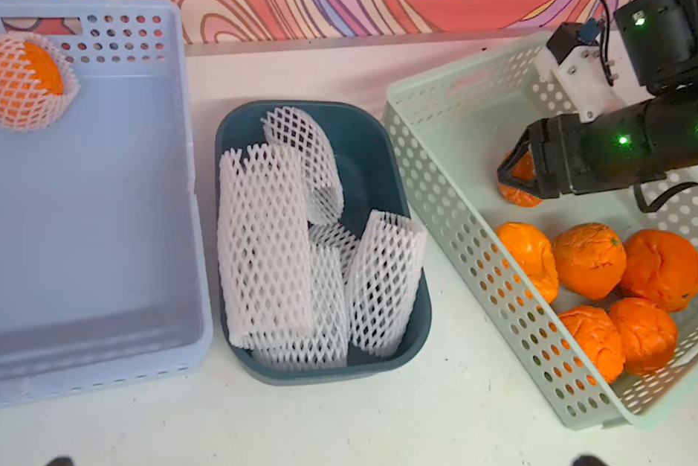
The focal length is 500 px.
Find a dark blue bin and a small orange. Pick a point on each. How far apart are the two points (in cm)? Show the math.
Dark blue bin: at (355, 132), depth ≈ 50.0 cm
Small orange: at (663, 275), depth ≈ 45.2 cm
Difference across the image ≈ 30.4 cm
Depth difference = 50.0 - 45.2 = 4.8 cm
Straight-line distance = sqrt(difference across the image^2 + depth difference^2) = sqrt(30.4^2 + 4.8^2) = 30.8 cm
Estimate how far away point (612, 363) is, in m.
0.403
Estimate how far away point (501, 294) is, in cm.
44.1
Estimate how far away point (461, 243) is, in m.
0.462
